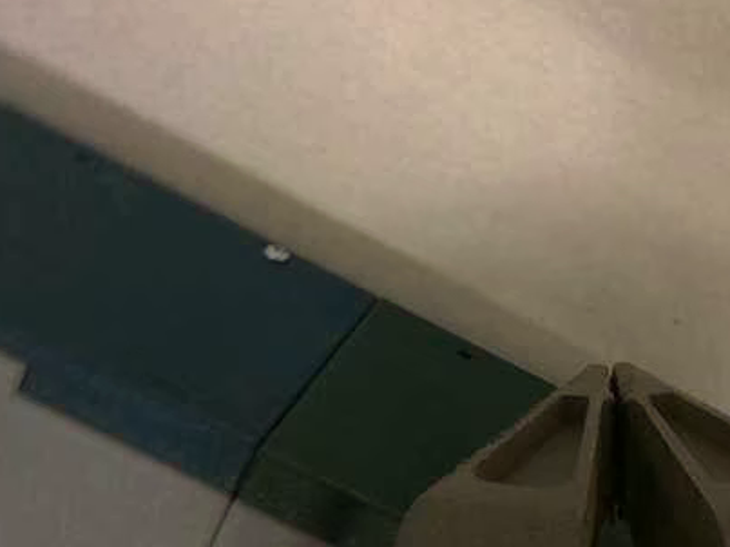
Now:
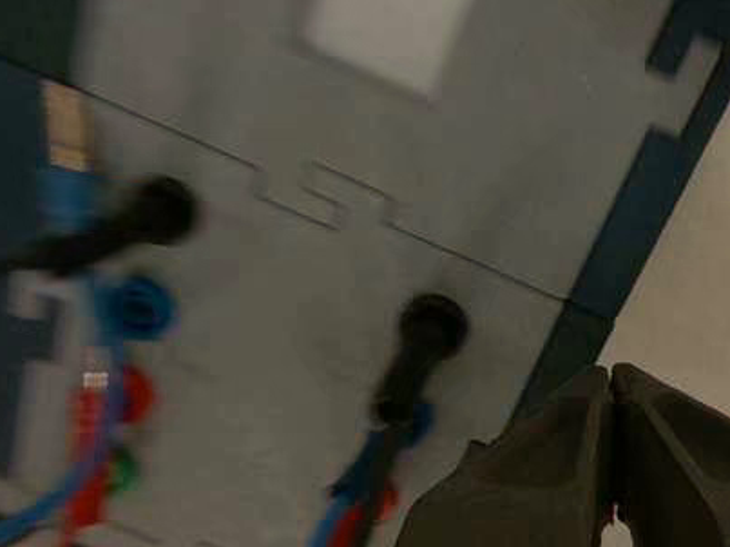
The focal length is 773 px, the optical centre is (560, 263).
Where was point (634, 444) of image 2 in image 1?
on the gripper
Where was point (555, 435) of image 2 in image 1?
on the gripper
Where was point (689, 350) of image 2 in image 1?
out of view
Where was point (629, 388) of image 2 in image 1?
on the gripper
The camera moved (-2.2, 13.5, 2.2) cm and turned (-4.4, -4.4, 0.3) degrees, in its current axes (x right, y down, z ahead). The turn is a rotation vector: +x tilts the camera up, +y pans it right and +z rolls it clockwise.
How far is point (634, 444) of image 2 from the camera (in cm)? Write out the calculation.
Match in image 1: it moves with the camera, so can't triangulate
Estimated depth ≈ 11.5 cm
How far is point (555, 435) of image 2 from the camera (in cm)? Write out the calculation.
Match in image 1: it moves with the camera, so can't triangulate
Estimated depth ≈ 10.4 cm
